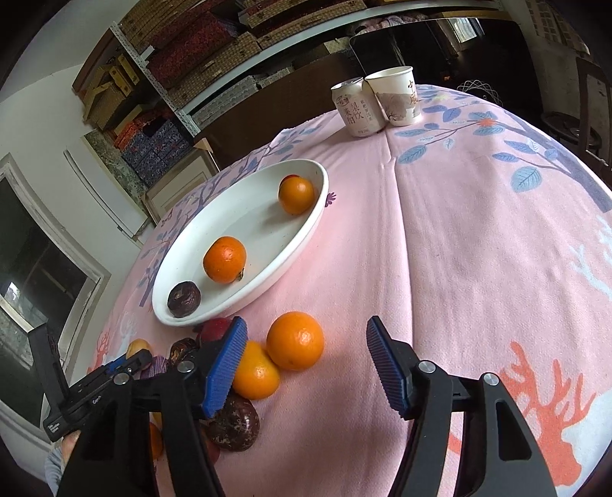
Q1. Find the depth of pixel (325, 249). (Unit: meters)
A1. ~0.205 m

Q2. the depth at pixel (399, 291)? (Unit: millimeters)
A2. ~143 mm

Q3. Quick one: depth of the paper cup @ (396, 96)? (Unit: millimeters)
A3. ~247 mm

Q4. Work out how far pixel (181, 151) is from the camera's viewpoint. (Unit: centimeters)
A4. ~117.5 cm

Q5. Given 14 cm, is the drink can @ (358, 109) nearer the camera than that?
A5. no

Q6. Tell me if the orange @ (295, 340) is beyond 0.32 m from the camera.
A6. no

